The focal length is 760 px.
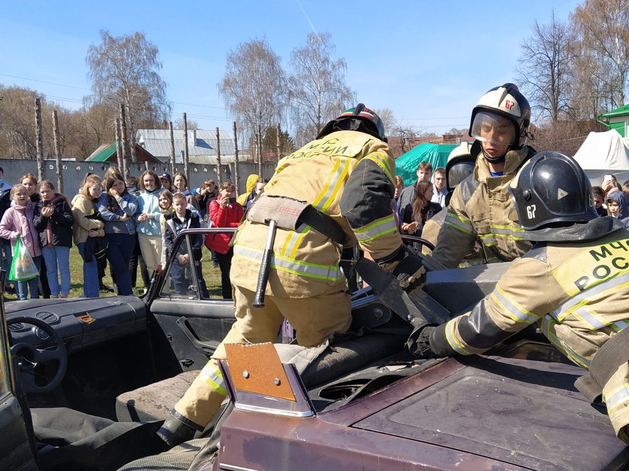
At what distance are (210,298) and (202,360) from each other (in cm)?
43

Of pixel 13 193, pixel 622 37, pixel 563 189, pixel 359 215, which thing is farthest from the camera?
pixel 622 37

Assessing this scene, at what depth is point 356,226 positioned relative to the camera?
345 centimetres

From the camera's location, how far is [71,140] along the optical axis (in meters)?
60.4

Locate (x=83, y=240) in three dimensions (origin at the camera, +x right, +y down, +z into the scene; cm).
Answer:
(-305, 9, 1045)

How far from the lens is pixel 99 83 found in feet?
179

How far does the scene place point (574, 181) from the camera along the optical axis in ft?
9.43

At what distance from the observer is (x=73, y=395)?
15.0 ft

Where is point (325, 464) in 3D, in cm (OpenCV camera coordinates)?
(4, 73, 238)

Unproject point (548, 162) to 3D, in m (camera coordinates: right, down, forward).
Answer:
(0.92, -0.29, 2.96)

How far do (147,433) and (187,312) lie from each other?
4.47 ft

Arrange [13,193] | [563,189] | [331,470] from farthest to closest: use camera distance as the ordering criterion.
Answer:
[13,193] > [563,189] > [331,470]

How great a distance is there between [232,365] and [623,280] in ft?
4.70

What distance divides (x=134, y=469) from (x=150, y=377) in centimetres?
181

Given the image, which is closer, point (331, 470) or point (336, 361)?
point (331, 470)

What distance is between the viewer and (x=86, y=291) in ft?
34.0

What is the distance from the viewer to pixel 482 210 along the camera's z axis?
4500mm

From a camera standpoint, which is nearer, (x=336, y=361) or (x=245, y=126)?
(x=336, y=361)

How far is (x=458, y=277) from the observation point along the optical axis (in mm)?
3708

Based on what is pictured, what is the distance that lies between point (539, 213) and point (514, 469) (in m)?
1.11

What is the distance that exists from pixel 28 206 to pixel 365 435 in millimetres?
8518

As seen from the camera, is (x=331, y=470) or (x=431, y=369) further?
(x=431, y=369)

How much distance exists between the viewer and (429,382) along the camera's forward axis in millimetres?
2968
